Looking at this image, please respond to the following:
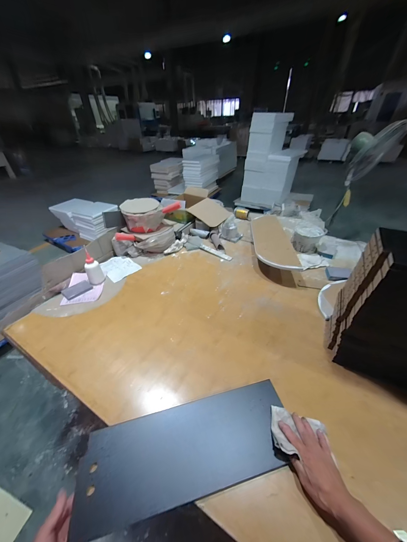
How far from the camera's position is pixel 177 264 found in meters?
0.972

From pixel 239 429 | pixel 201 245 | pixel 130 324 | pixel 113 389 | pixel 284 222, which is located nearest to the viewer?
pixel 239 429

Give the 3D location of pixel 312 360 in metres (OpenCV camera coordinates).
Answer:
(0.314, 0.258, 0.581)

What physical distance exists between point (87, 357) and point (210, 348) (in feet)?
1.173

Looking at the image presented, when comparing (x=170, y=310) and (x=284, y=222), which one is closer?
(x=170, y=310)

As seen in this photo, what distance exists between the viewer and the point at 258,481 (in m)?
0.398

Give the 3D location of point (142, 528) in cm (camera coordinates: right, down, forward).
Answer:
(-25.0, 105.0, 82.0)

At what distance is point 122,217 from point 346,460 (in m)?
1.178

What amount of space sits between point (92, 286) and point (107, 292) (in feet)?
0.263

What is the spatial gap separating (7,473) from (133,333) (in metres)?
1.051

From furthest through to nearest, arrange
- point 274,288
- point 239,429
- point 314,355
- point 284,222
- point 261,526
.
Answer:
point 284,222, point 274,288, point 314,355, point 239,429, point 261,526

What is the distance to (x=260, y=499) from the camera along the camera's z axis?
38.2cm

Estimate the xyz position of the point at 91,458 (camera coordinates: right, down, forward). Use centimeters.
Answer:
(-22.9, 38.4, 41.1)

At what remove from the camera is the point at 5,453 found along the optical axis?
1.004 metres

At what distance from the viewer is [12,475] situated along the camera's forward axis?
934mm

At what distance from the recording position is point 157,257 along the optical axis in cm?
101.5

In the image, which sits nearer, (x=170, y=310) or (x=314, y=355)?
(x=314, y=355)

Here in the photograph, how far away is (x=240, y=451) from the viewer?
44.0 centimetres

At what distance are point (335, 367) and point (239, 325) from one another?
29.0cm

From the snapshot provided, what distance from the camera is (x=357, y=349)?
52.8 cm

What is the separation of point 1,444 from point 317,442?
4.950 feet

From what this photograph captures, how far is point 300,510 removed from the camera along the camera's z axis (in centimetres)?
36.9

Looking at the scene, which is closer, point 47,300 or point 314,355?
point 314,355
